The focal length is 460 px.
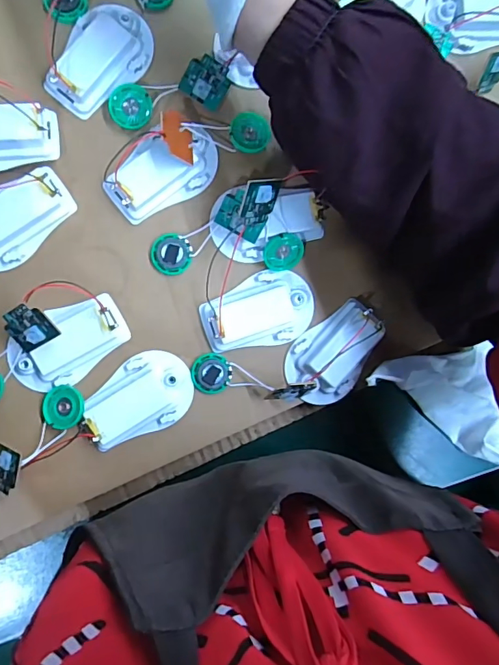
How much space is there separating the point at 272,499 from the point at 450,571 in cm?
8.2

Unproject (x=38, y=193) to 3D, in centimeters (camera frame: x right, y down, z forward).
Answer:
(-13.6, -9.0, 28.8)

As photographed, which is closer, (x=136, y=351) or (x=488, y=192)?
(x=488, y=192)

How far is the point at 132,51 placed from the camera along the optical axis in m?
0.305

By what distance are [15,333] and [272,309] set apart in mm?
170

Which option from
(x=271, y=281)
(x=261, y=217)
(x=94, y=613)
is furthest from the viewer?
(x=271, y=281)

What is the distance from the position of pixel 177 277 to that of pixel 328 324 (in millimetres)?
113

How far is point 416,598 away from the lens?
19.8 centimetres

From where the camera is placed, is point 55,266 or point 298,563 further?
point 55,266

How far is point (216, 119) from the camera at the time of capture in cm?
32.3

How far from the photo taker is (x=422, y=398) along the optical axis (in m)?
0.362

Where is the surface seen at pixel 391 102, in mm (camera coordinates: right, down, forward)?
(71, -116, 234)

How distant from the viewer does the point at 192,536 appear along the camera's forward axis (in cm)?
24.5

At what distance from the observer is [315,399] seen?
34.0 centimetres

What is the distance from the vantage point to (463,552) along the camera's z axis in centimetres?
20.8

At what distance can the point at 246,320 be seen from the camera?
320 mm

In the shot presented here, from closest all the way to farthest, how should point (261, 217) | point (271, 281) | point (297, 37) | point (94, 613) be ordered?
point (94, 613) < point (297, 37) < point (261, 217) < point (271, 281)

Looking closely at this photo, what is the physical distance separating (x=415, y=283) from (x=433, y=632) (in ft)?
0.579

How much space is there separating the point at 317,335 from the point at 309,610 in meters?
0.179

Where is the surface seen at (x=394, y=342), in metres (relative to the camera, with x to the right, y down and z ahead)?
(0.107, 0.008, 0.349)

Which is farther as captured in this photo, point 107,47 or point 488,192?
point 107,47

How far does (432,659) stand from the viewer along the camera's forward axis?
17.4 cm

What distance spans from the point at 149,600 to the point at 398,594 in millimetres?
108
